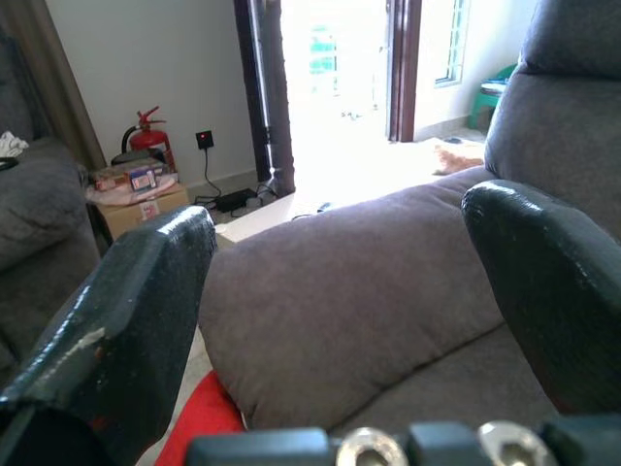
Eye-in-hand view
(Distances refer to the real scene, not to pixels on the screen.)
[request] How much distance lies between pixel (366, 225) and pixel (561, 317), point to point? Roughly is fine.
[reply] approximately 20 in
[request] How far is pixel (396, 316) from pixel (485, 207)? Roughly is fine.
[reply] approximately 17 in
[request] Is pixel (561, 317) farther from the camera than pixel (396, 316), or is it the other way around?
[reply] pixel (396, 316)
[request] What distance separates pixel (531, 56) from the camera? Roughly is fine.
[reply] approximately 27 in
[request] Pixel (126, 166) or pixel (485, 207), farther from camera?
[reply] pixel (126, 166)
